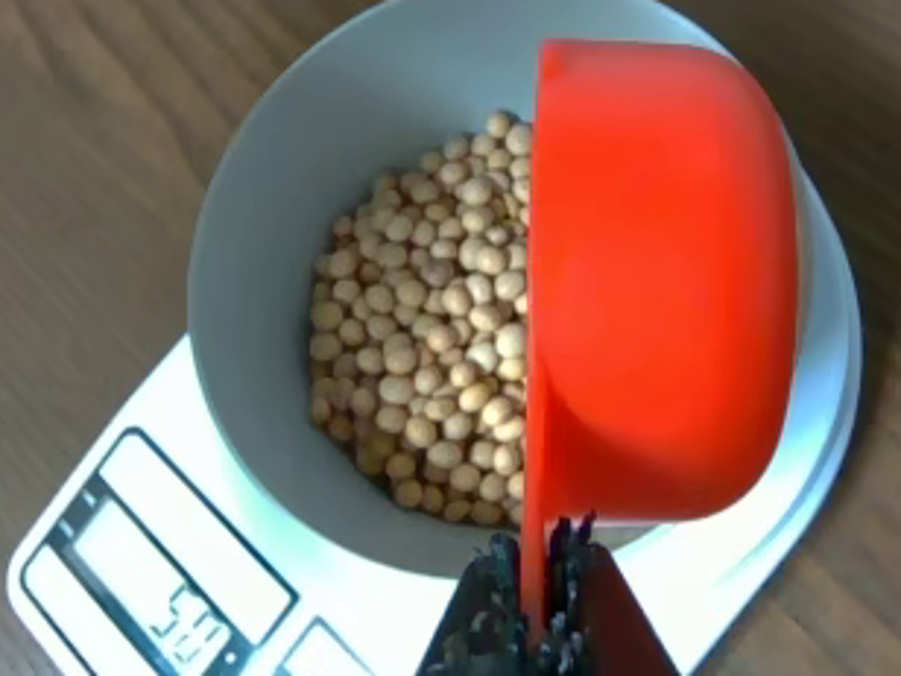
3D dist the scoop at (659, 206) to the bowl at (425, 62): 122 mm
nearer of the bowl and the scoop: the scoop
the scoop length estimate: 55 mm
grip width for the scoop: 28 mm
